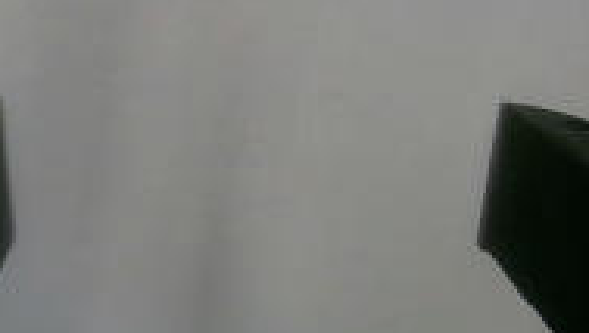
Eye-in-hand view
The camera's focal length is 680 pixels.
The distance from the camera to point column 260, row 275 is 24 cm.
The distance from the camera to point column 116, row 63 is 22 cm.
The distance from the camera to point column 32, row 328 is 23 cm.
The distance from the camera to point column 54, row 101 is 22 cm.
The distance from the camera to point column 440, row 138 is 24 cm.
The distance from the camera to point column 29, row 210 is 23 cm.
